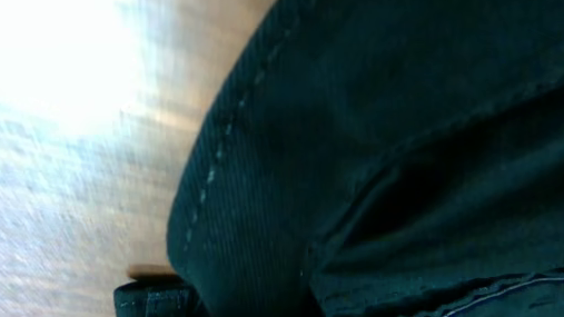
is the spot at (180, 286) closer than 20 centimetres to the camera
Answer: yes
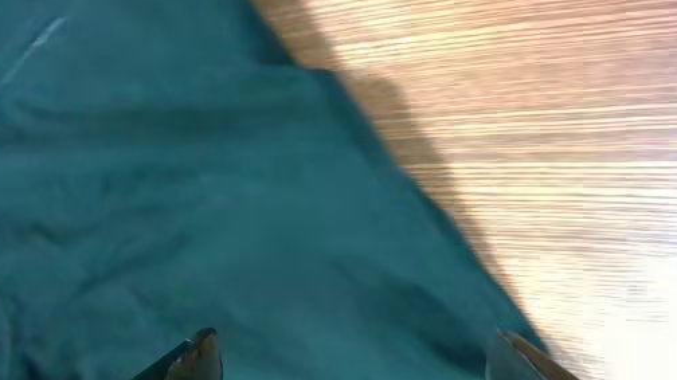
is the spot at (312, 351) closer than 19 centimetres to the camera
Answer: no
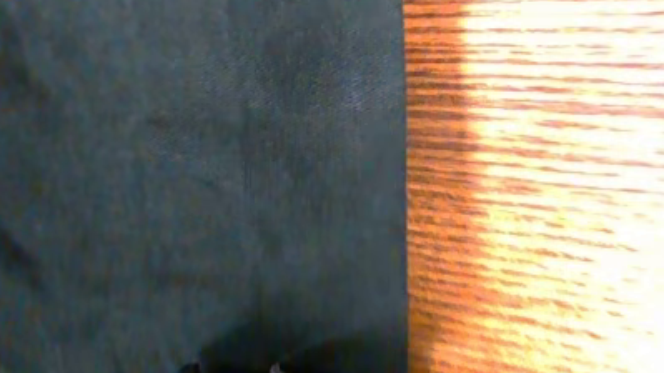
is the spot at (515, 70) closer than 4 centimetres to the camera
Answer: no
